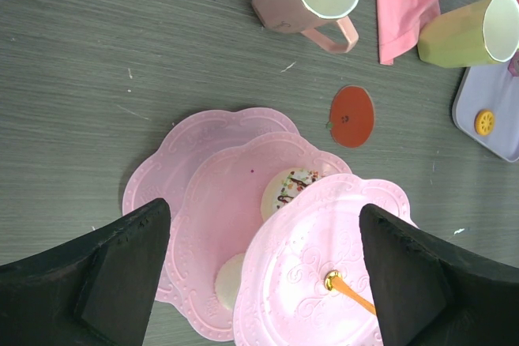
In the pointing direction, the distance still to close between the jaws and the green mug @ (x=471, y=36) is 31.8 cm.
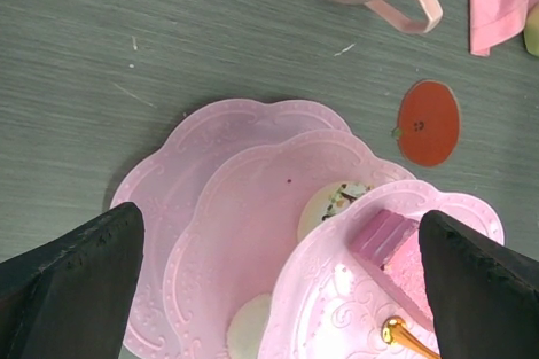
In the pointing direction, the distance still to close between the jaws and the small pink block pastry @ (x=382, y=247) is 2.6 cm.
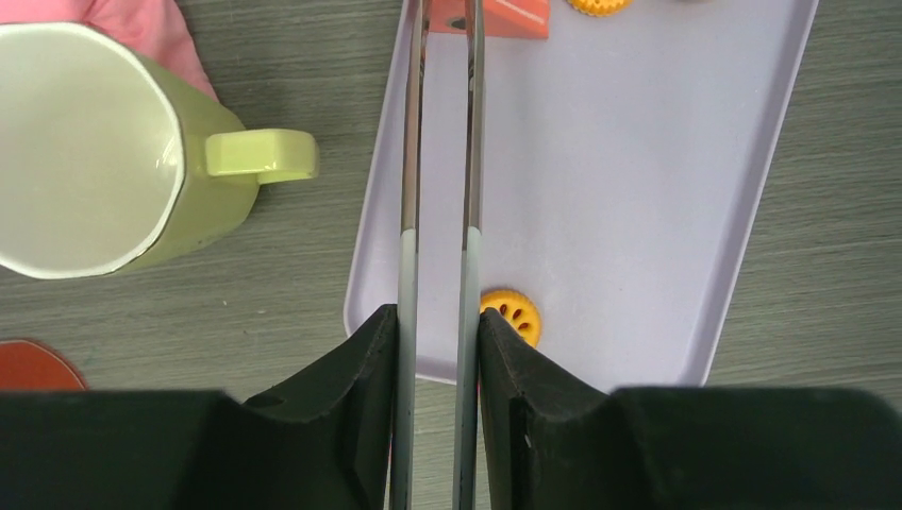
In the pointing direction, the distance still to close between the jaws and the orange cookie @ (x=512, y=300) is 7.1 cm.
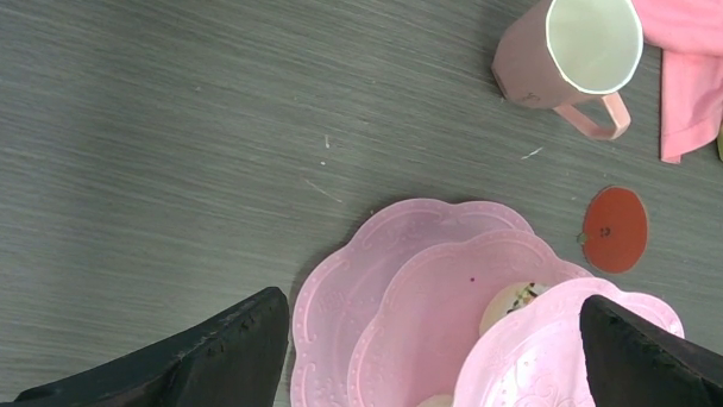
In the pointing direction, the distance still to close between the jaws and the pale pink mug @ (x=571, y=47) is 30.3 cm.
